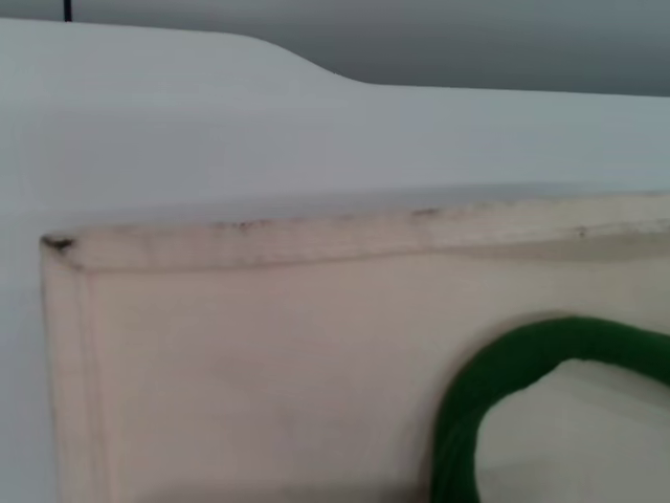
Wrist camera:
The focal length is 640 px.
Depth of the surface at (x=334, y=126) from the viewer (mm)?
199 millimeters

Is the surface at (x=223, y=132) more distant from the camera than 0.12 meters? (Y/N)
Y

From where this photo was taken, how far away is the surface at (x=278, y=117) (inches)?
8 inches

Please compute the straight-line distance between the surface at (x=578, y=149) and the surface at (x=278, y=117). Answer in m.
0.10 meters

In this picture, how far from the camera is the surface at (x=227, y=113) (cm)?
19 centimeters

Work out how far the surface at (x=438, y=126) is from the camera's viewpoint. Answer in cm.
21 centimeters

